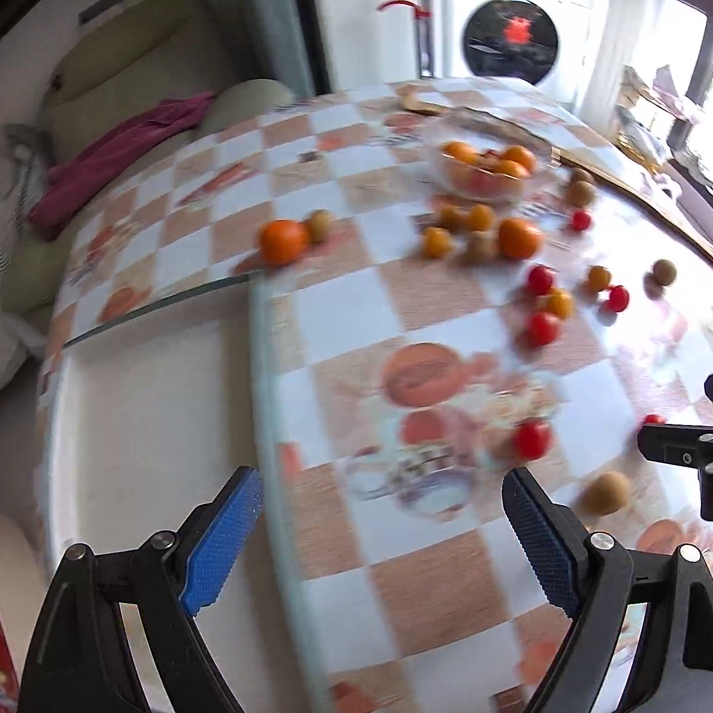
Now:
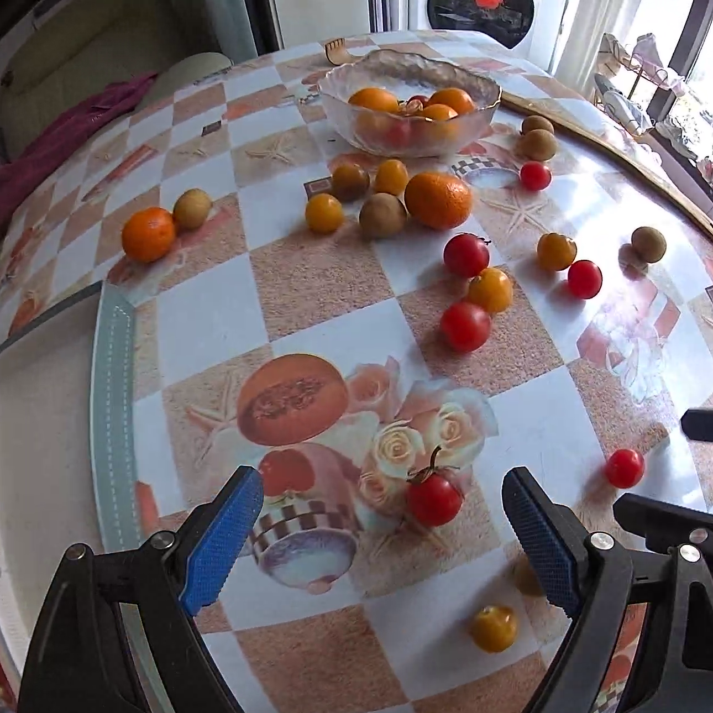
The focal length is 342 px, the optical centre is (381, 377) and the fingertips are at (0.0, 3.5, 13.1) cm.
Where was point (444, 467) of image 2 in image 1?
[535, 421]
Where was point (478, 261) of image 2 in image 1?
[548, 284]
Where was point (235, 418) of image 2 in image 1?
[381, 387]
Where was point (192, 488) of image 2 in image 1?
[341, 443]
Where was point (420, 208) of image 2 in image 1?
[508, 244]
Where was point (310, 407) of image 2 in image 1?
[441, 380]
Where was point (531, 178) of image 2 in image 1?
[579, 223]
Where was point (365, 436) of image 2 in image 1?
[481, 401]
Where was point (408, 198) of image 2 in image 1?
[500, 237]
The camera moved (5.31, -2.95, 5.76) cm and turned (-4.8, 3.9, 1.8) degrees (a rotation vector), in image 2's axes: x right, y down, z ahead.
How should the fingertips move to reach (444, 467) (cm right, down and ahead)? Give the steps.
In image 1: (535, 421)
Lens distortion: small
Corrected for the turn = (535, 421) rotated by (4.8, -3.9, -1.8) degrees = (508, 387)
Shift in y = 387 - 467 = -80 px
Pixels from centre = 387 - 377 = 10 px
Depth = (focal length × move down - pixels from centre × move ahead) / shift = (342 × (-2.95) - 10 × 5.76) / (-80) = (-1008.9 - 57.6) / (-80) = -1066.5 / (-80) = 13.3 cm
Right of the camera ≈ 2.5 cm
Down from the camera ≈ 3.7 cm
From the fingertips = (right, down, depth) - fingertips = (2.5, 3.7, 13.3) - (0.0, 3.5, 13.1) = (2.5, 0.2, 0.2) cm
Between the fingers? maybe
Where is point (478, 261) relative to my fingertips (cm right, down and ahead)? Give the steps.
In image 1: (548, 284)
Lens distortion: too large to triangulate
Estimated depth ≈ 15.3 cm
Right of the camera ≈ 4.6 cm
Down from the camera ≈ -5.5 cm
From the fingertips = (right, down, depth) - fingertips = (4.6, -5.5, 15.3) - (0.0, 3.5, 13.1) = (4.6, -9.0, 2.2) cm
Between the fingers? no
